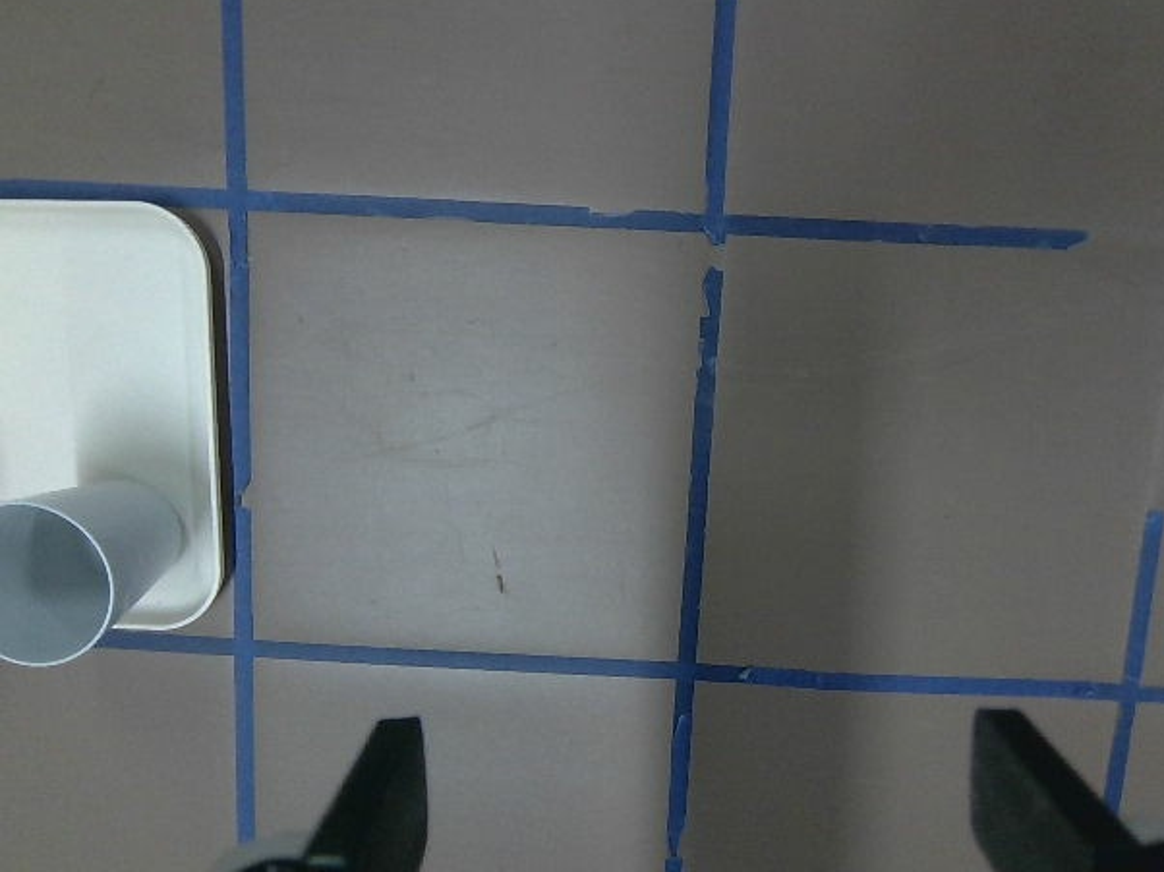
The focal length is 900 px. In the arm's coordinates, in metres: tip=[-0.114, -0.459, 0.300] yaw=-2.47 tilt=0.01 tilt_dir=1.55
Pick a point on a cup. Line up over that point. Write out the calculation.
Cup: at (74, 592)
Where the gripper would land: (656, 450)
Offset right in the picture ≈ -0.291 m
Offset up in the picture ≈ -0.061 m
Picture right, in the arm's axes = (cos(yaw), sin(yaw)) = (cos(-2.47), sin(-2.47)) = (-0.783, -0.622)
Picture up, in the arm's axes = (-sin(yaw), cos(yaw)) = (0.622, -0.783)
Move = offset right × picture right + offset up × picture up = -0.291 × (-0.783, -0.622) + (-0.061) × (0.622, -0.783) = (0.190, 0.229) m
Goal = tip + move = (-0.114, -0.459) + (0.190, 0.229) = (0.076, -0.230) m
Length of the move = √(0.190² + 0.229²) = 0.298 m
Already lined up (within 0.02 m)? 0.298 ≥ 0.02, so no
